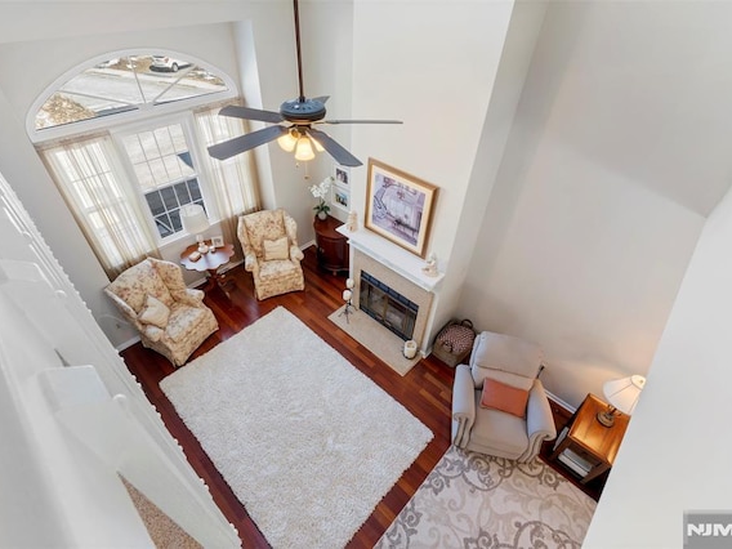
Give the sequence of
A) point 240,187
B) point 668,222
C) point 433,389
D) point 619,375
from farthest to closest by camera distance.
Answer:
point 240,187
point 433,389
point 619,375
point 668,222

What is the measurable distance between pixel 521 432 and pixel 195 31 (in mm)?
4984

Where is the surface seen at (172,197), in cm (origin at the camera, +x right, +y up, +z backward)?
(-240, 94, -455)

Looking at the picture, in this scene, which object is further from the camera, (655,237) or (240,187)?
(240,187)

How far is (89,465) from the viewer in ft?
1.53

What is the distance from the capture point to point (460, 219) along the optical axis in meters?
3.35

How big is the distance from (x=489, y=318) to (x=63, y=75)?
4.73 meters

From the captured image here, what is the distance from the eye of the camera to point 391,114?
3.25m

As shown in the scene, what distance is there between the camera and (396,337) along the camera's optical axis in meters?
4.73

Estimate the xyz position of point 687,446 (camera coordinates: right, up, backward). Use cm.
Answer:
(90, -49, -109)

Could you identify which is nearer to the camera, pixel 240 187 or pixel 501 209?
pixel 501 209

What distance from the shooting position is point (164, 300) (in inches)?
170

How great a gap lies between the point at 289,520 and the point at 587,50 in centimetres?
427

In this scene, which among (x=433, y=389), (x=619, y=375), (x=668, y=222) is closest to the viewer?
(x=668, y=222)

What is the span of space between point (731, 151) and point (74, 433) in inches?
133

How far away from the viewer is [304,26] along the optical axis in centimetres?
421

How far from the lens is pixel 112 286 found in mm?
3884

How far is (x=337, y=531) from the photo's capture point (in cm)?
316

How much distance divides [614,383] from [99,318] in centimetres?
503

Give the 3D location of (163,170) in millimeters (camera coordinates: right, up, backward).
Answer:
(-2379, 1212, -4315)

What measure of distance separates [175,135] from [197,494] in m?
4.22

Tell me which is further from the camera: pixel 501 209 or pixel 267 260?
pixel 267 260

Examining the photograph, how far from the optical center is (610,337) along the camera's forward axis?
3.45 m
